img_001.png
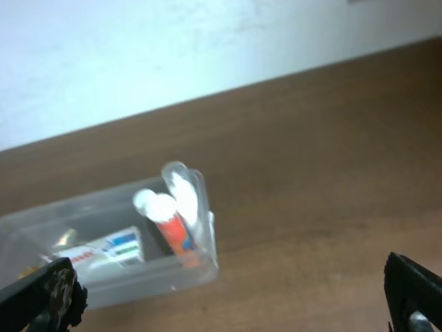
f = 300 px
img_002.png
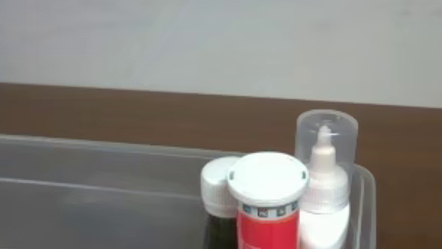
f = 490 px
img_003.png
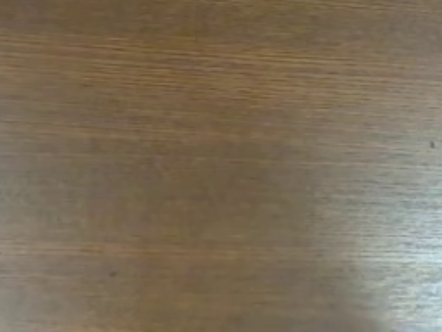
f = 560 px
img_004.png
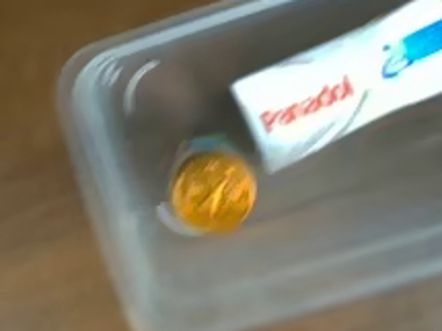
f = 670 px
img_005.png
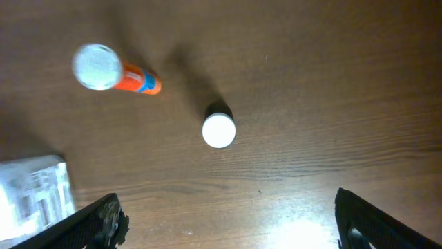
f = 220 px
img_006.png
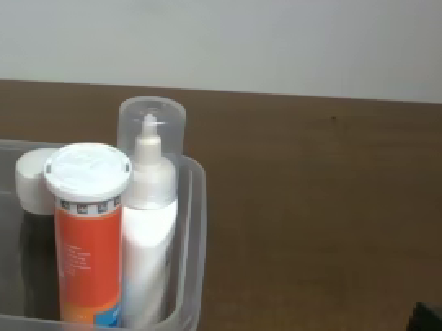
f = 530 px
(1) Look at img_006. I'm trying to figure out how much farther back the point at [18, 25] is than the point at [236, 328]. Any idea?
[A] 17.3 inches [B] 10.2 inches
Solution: [B] 10.2 inches
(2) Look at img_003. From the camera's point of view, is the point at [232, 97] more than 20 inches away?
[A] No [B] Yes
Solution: [A] No
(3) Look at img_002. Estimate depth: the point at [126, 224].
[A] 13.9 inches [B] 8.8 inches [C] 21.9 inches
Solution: [A] 13.9 inches
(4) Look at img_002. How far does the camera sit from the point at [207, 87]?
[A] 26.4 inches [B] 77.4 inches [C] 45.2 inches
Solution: [A] 26.4 inches
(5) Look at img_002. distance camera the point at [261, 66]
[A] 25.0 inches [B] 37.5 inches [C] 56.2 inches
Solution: [A] 25.0 inches
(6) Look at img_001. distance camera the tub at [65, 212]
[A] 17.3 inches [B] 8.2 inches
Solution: [A] 17.3 inches
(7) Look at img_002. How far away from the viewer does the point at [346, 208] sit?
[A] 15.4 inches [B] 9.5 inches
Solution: [B] 9.5 inches
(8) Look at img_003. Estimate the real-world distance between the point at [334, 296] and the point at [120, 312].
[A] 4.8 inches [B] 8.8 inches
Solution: [A] 4.8 inches
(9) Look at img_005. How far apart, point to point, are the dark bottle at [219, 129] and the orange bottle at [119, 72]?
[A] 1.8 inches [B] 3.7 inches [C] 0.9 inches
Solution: [B] 3.7 inches
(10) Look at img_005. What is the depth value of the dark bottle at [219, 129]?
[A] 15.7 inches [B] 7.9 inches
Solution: [B] 7.9 inches
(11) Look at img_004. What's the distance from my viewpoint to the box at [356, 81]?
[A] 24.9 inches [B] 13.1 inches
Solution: [B] 13.1 inches
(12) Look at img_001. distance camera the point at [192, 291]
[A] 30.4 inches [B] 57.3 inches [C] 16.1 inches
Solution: [C] 16.1 inches
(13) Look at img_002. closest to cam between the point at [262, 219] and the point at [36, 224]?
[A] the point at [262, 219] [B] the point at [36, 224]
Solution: [A] the point at [262, 219]
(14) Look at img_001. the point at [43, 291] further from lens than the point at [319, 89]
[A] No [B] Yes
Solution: [A] No
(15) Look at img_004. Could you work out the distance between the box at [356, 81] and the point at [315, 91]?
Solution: 0.8 inches.
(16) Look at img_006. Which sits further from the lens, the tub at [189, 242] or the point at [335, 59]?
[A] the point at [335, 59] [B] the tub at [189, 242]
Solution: [A] the point at [335, 59]
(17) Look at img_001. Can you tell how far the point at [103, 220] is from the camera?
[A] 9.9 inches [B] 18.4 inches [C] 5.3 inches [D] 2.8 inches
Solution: [B] 18.4 inches
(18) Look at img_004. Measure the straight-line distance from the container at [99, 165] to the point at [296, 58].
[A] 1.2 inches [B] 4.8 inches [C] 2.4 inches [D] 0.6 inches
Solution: [B] 4.8 inches
